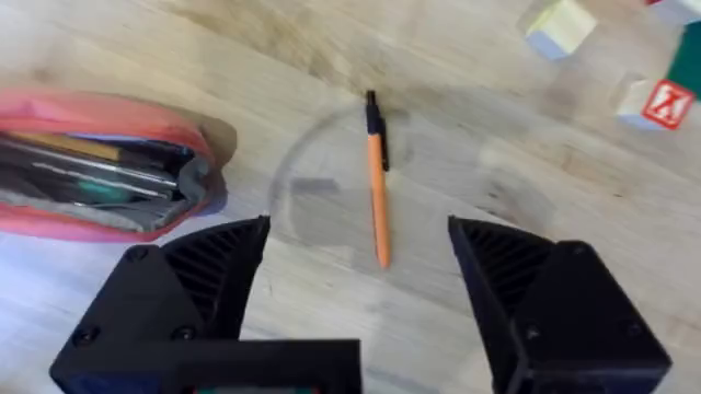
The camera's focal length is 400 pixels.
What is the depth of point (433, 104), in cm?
32.2
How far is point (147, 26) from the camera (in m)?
0.313
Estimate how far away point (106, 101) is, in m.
0.313
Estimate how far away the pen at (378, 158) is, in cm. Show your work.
Real span ~ 14.4 cm
Opposite edges: (375, 93), (383, 267)
Span in pixels = sqrt((383 - 375)**2 + (267 - 93)**2) = 174 px
Distance = focal length * real span / span in pixels = 400 * 14.4 / 174 = 33.1 cm
